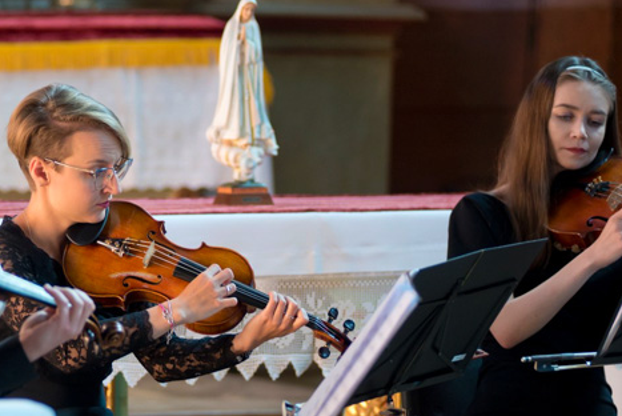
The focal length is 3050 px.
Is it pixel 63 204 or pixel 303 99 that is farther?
pixel 303 99

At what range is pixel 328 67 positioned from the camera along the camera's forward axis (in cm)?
1370

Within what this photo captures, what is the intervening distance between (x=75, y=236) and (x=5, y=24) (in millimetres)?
4859

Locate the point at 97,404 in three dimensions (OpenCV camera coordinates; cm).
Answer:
(-41, 38, 582)

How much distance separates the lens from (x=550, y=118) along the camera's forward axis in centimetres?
665

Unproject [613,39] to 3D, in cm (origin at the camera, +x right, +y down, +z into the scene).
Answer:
(151, -84, 1527)

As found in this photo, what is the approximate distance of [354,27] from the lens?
13.6m

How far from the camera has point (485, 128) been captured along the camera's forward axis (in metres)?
15.4

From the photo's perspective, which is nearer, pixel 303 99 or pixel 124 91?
pixel 124 91

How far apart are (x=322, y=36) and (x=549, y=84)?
6.95 meters

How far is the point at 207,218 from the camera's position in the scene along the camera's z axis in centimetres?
756

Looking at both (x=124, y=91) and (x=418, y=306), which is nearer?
(x=418, y=306)

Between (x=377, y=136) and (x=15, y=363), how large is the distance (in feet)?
30.0

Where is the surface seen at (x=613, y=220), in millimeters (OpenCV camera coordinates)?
(599, 25, 6078)

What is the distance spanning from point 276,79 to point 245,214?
19.6 ft

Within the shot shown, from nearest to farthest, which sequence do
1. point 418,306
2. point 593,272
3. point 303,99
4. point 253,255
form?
point 418,306, point 593,272, point 253,255, point 303,99

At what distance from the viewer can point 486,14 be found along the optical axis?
1534cm

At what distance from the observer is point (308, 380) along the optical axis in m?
10.5

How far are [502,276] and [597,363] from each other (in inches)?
11.0

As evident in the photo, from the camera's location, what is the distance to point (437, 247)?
796cm

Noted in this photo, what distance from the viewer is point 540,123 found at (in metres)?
6.67

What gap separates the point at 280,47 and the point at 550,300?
7447mm

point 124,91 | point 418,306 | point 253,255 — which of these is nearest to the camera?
point 418,306
